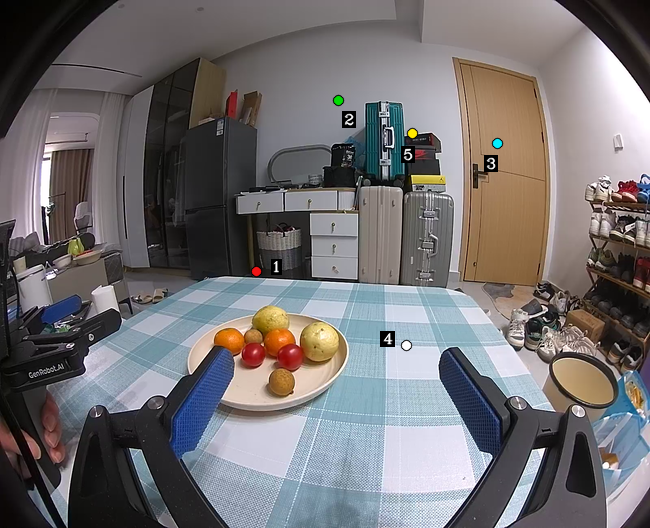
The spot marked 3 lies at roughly 1.63 metres from the camera.
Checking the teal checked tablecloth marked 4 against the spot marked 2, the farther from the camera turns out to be the spot marked 2.
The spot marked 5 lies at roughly 1.80 metres from the camera.
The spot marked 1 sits 2.10 metres from the camera.
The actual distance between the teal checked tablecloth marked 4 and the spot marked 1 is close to 1.94 metres.
